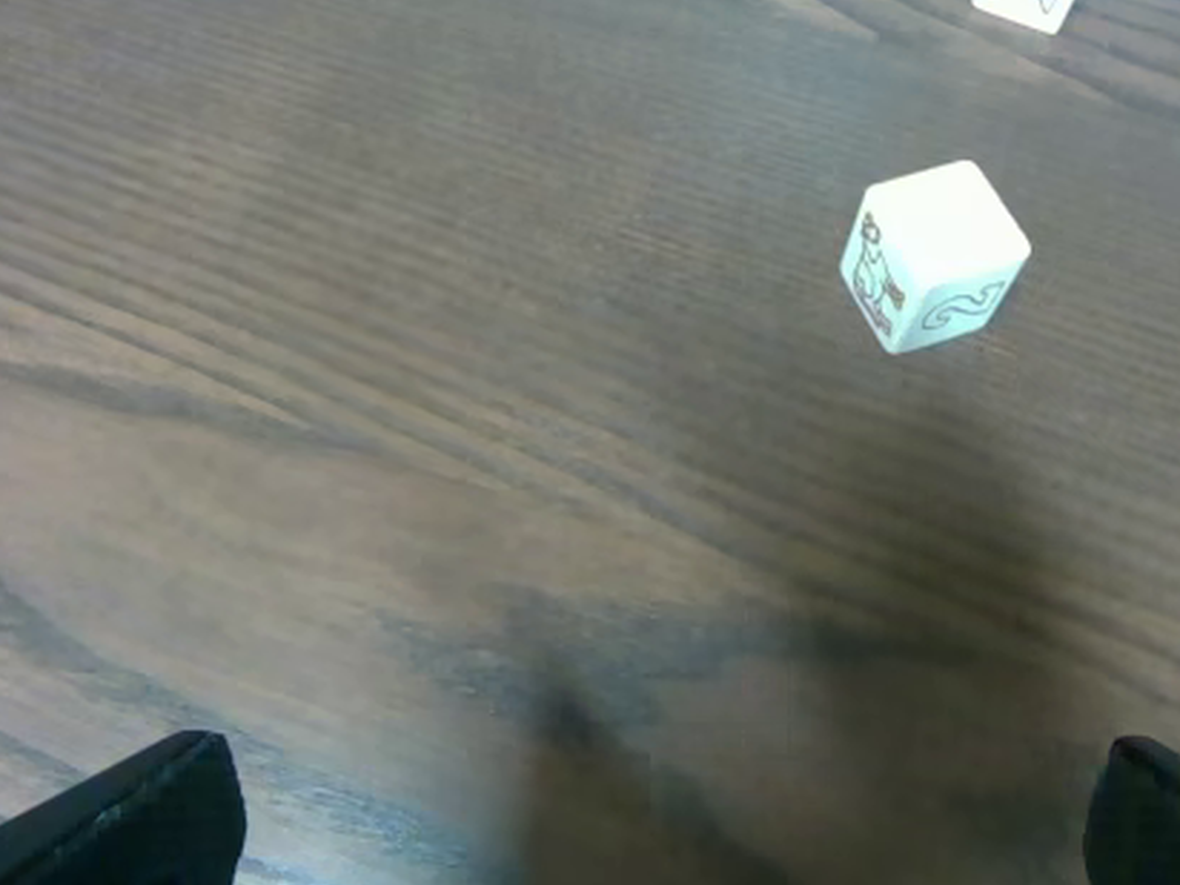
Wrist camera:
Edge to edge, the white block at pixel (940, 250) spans 4.0 centimetres.
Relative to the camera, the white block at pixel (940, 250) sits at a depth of 20.8 centimetres.
